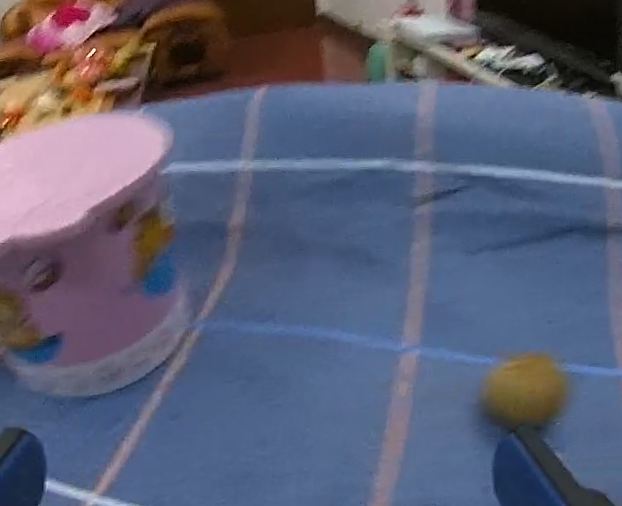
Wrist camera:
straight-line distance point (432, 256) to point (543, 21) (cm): 165.2
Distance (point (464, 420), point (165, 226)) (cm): 12.4
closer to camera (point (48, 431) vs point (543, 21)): point (48, 431)
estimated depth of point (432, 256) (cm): 23.4
